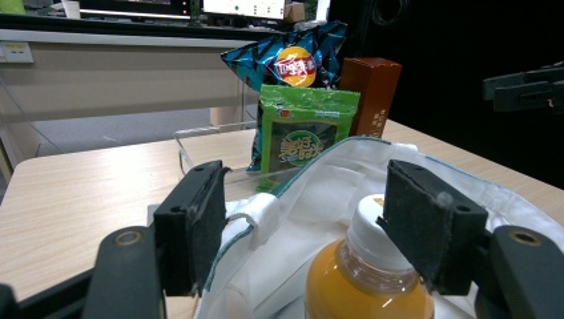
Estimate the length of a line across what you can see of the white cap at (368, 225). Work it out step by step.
Real span ~ 2.8 cm
Edge pixels: (359, 203), (386, 268)
Span in the image = sqrt((386 - 359)**2 + (268 - 203)**2) = 70 px
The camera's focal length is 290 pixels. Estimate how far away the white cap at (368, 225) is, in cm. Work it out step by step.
Depth = focal length * real span / span in the image = 290 * 2.8 / 70 = 11.6 cm
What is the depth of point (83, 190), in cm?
38.9
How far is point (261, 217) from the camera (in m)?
0.158
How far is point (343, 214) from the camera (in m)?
0.302
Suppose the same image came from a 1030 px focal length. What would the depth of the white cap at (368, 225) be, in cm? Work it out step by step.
Depth = focal length * real span / span in the image = 1030 * 2.8 / 70 = 41.2 cm
